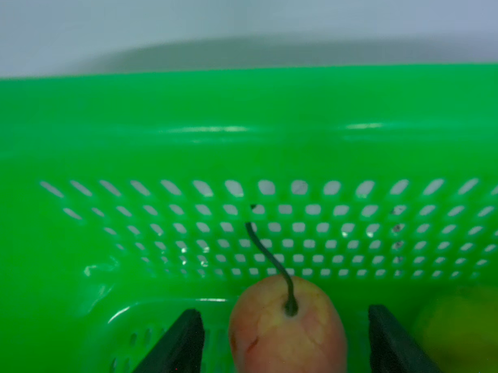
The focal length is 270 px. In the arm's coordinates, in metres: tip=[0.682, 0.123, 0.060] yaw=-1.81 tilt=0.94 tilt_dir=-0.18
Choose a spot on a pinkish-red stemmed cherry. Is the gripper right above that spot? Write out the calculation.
Pinkish-red stemmed cherry: at (288, 350)
Going straight down, the gripper lands at: (278, 320)
Error right in the picture ≈ 0.004 m
Error up in the picture ≈ -0.007 m
Picture right, in the arm's axes = (cos(yaw), sin(yaw)) = (cos(-1.81), sin(-1.81)) = (-0.237, -0.972)
Picture up, in the arm's axes = (-sin(yaw), cos(yaw)) = (0.972, -0.237)
Move = error right × picture right + error up × picture up = 0.004 × (-0.237, -0.972) + (-0.007) × (0.972, -0.237) = (-0.008, -0.002) m
Target = tip + move = (0.682, 0.123) + (-0.008, -0.002) = (0.674, 0.121) m
Distance to move = √((-0.008)² + (-0.002)²) = 0.008 m
Lined up (within 0.02 m)? 0.008 < 0.02, so yes
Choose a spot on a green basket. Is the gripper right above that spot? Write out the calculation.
Green basket: at (276, 106)
Going straight down, the gripper lands at: (278, 320)
Error right in the picture ≈ 0.006 m
Error up in the picture ≈ 0.036 m
Picture right, in the arm's axes = (cos(yaw), sin(yaw)) = (cos(-1.81), sin(-1.81)) = (-0.237, -0.972)
Picture up, in the arm's axes = (-sin(yaw), cos(yaw)) = (0.972, -0.237)
Move = error right × picture right + error up × picture up = 0.006 × (-0.237, -0.972) + 0.036 × (0.972, -0.237) = (0.034, -0.014) m
Target = tip + move = (0.682, 0.123) + (0.034, -0.014) = (0.716, 0.109) m
Distance to move = √(0.034² + (-0.014)²) = 0.037 m
Lined up (within 0.02 m)? 0.037 ≥ 0.02, so no
